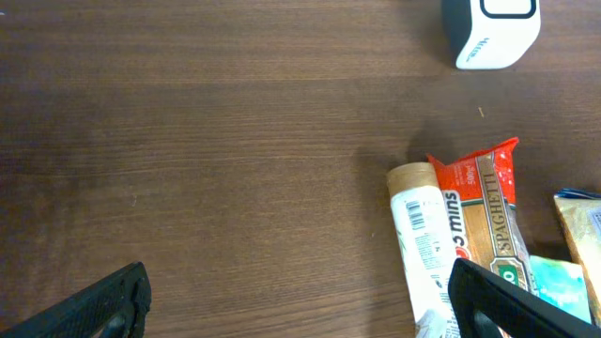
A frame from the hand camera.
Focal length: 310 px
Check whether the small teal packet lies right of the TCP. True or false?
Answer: true
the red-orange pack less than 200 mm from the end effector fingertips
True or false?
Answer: false
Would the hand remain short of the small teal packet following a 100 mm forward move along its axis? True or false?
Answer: true
